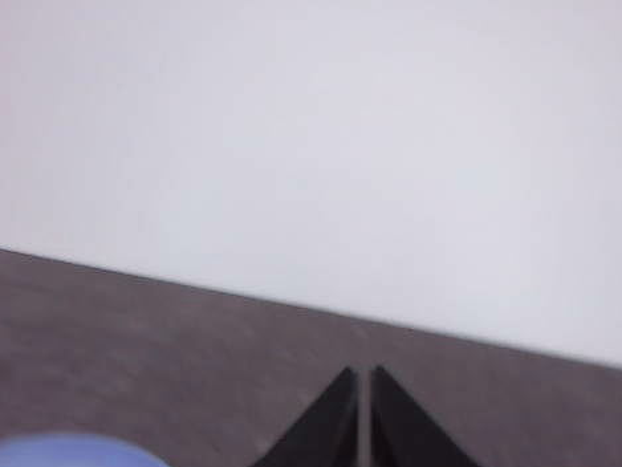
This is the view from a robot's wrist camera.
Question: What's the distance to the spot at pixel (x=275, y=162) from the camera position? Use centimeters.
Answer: I'd say 73.0 cm.

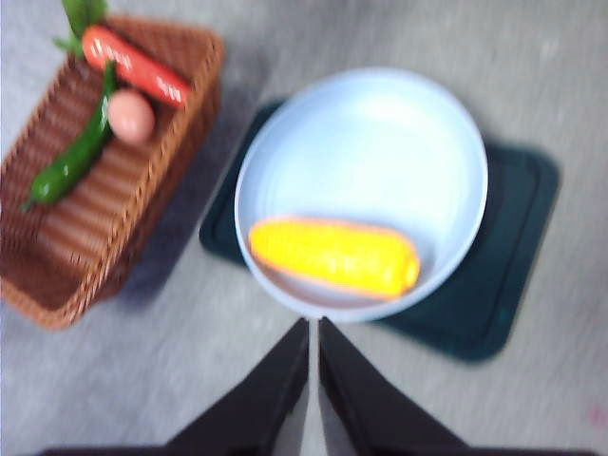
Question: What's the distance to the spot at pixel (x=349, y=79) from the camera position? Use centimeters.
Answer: I'd say 36.9 cm.

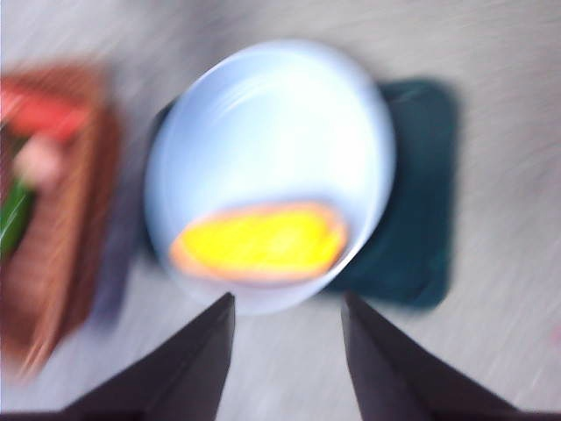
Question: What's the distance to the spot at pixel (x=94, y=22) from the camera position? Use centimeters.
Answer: I'd say 46.8 cm.

